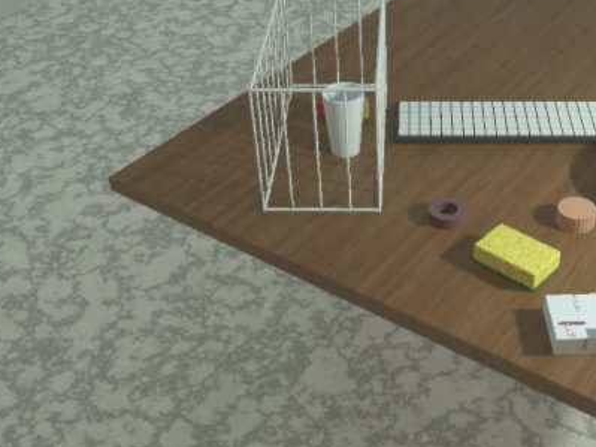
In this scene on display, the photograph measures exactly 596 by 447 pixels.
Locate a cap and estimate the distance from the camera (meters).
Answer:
(575, 214), 1.293 meters

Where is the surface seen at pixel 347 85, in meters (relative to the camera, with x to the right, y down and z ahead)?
(0.084, -0.233, 1.486)

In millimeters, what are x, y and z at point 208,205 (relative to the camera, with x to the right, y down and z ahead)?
(-144, -29, 1427)

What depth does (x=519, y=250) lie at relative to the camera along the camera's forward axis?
122.8 cm

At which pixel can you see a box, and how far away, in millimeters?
(577, 325), 1109 millimeters

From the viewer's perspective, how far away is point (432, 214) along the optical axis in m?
1.332

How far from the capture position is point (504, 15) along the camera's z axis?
191.3 cm

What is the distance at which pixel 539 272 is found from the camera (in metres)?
1.194

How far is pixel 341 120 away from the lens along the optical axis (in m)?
1.456

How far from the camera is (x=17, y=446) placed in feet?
6.876

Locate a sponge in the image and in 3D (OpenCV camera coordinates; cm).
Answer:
(516,257), at (30.6, 4.8, 121.6)

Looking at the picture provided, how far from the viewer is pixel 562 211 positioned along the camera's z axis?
51.23 inches

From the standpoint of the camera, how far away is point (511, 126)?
151.9 centimetres
